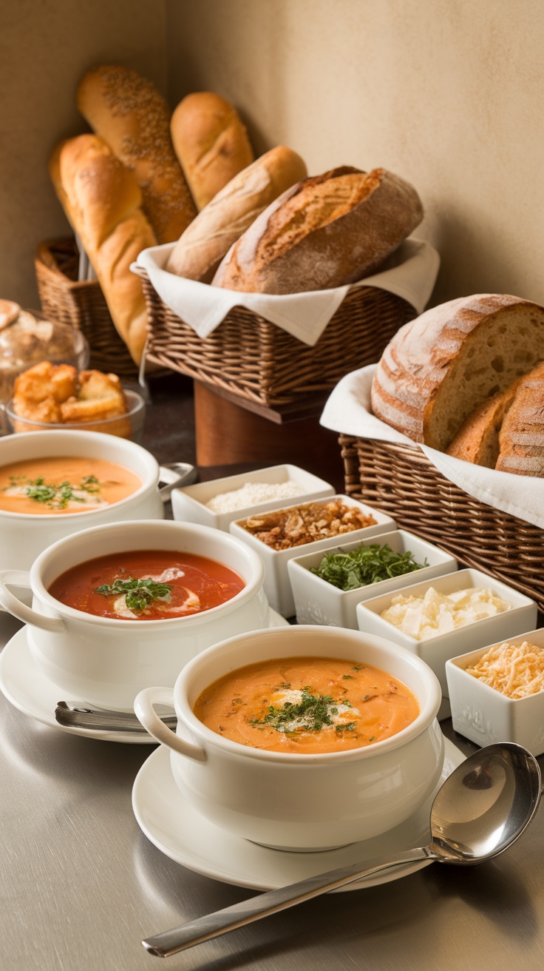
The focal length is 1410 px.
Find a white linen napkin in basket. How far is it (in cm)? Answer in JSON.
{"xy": [294, 306], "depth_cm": 116.9}
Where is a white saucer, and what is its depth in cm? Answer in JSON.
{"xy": [248, 855], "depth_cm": 76.4}
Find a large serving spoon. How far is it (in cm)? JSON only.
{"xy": [453, 832], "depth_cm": 77.1}
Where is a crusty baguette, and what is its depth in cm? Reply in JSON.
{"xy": [109, 228], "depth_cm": 160.6}
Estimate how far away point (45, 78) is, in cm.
179.2
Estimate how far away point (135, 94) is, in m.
1.728
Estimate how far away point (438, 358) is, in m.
1.046
